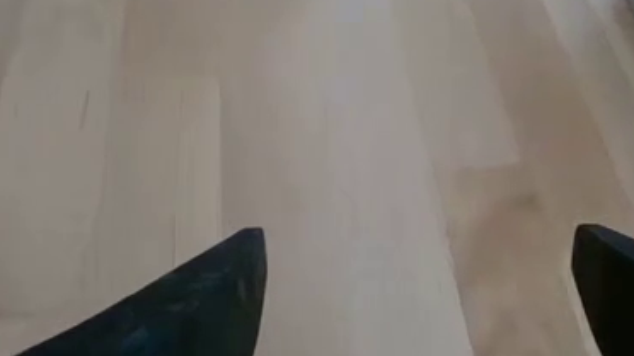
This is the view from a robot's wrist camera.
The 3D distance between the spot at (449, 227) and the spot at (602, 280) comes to 15 cm.
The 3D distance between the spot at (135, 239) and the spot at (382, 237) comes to 10 cm.
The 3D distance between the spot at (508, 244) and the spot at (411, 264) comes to 5 cm.
